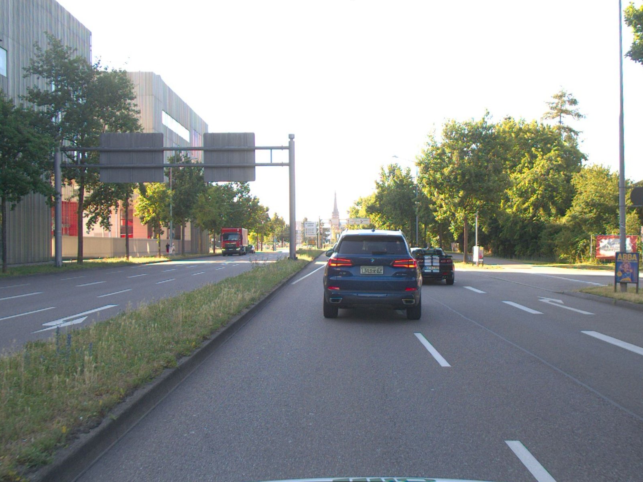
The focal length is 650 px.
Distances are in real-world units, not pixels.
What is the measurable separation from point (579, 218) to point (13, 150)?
3643 centimetres

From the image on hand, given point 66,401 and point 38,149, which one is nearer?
point 66,401

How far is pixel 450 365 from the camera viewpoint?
811cm

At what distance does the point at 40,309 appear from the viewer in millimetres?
15550

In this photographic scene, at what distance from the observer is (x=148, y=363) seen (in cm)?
687

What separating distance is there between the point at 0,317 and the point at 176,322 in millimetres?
5706

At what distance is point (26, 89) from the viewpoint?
44735 millimetres

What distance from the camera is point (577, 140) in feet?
221

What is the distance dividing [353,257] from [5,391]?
7.20m

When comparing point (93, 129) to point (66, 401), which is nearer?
point (66, 401)

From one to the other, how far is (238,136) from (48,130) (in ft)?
39.1

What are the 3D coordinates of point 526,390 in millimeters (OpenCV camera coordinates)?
(2121, 1479, 6639)

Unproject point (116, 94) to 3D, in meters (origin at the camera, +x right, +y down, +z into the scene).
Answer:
(-13.76, -9.39, 44.31)

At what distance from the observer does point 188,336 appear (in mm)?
8610

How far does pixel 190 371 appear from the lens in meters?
7.37

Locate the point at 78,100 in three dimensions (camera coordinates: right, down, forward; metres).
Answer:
(-15.66, -8.63, 42.52)

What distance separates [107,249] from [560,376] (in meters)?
66.7

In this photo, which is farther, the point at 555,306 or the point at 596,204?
the point at 596,204

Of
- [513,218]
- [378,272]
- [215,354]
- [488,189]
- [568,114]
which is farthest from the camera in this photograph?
[568,114]

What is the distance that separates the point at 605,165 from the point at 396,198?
87.6 feet

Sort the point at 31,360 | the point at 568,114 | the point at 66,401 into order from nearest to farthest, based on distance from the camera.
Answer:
the point at 66,401, the point at 31,360, the point at 568,114

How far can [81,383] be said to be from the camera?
231 inches

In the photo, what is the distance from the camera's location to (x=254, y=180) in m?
41.7
